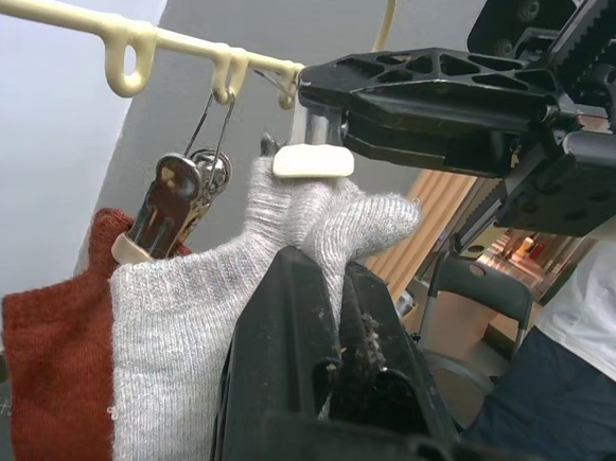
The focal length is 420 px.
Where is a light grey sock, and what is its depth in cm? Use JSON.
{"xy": [178, 305], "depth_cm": 10.3}
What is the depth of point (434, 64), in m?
0.111
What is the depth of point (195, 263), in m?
0.106
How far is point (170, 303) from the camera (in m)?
0.103
